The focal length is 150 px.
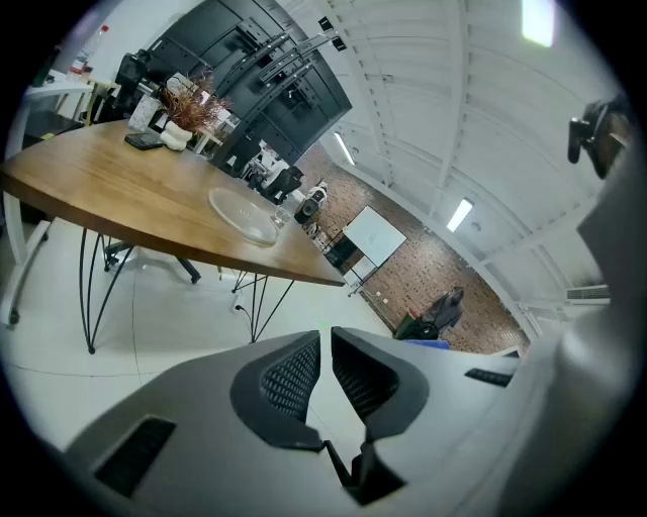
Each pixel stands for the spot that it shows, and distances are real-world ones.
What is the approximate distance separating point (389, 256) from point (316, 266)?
2780 millimetres

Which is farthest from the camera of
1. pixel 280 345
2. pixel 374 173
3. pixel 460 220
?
pixel 374 173

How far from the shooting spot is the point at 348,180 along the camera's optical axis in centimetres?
439.5

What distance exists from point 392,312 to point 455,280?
170.8 cm

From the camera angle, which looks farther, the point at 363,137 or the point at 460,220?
the point at 363,137

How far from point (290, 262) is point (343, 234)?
10.338ft

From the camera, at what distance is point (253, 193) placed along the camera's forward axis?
697 mm

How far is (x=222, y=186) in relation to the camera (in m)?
0.46

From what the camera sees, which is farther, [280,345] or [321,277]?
[321,277]

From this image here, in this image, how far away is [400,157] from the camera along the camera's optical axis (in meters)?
2.70

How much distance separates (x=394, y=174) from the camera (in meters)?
3.44

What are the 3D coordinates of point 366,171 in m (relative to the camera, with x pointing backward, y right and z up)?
(-4.119, 1.252, 2.623)

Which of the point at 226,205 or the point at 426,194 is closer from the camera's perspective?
the point at 226,205

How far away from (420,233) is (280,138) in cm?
374.3

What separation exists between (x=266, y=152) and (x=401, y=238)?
335.5 cm

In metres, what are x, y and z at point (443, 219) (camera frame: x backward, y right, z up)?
(-3.097, 2.872, 0.947)

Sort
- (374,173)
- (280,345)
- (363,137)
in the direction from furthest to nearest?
(374,173) → (363,137) → (280,345)

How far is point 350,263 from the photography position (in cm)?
370.7

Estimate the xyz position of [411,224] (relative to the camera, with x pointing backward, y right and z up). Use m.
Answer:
(-3.544, 2.229, 0.869)

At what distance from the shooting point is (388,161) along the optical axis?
9.995 feet

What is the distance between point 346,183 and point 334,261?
2.51m

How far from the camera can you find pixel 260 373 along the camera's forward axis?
0.05 m

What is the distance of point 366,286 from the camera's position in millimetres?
3669
